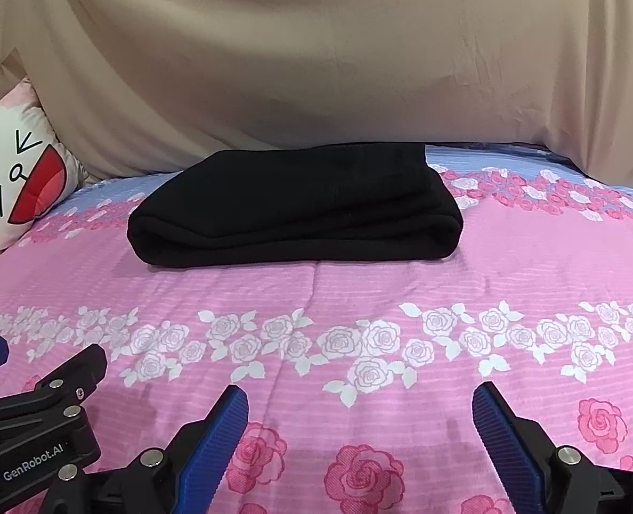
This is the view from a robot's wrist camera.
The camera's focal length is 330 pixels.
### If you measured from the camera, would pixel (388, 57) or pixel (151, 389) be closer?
pixel (151, 389)

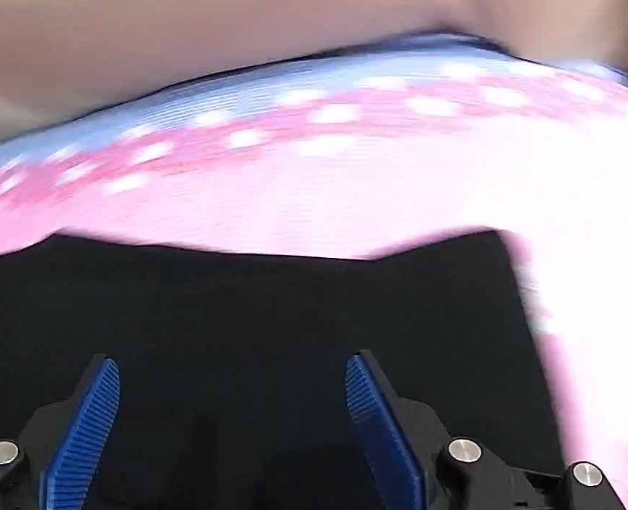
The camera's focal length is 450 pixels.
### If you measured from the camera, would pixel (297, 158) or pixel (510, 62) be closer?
pixel (297, 158)

